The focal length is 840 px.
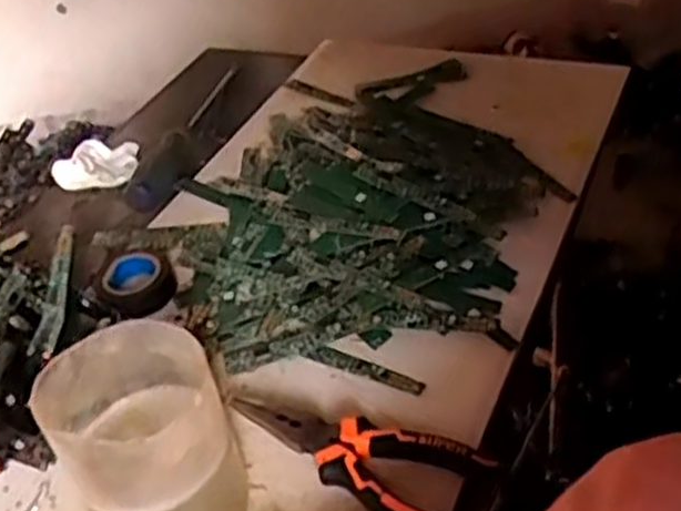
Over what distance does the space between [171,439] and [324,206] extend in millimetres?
255

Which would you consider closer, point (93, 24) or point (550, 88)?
point (550, 88)

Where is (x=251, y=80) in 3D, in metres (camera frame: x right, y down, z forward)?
(-0.095, -0.186, 0.885)

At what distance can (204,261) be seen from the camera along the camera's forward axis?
0.568 m

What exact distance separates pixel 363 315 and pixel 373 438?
96 millimetres

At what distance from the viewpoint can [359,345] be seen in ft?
1.652

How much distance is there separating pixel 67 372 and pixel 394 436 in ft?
0.541

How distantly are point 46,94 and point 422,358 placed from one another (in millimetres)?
1049

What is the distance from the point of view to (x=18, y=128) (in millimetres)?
1374

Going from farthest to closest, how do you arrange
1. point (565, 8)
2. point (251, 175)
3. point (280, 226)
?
point (565, 8), point (251, 175), point (280, 226)

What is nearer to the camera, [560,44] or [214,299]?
[214,299]

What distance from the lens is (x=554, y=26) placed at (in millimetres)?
1289

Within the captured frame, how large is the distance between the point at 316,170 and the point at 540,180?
16.2 cm

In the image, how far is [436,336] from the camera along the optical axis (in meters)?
0.498

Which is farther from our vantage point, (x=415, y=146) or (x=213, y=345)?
(x=415, y=146)

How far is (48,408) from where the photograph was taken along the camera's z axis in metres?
0.374

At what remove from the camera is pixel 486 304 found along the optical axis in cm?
51.6

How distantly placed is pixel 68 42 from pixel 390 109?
804mm

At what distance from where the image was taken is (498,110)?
2.182 feet

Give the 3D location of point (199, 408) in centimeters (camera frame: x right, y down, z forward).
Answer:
(-6.0, 6.5, 35.7)

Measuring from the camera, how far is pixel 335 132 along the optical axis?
65.4cm

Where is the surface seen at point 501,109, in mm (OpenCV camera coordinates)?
(129, -117, 663)

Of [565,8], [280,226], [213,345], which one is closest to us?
[213,345]
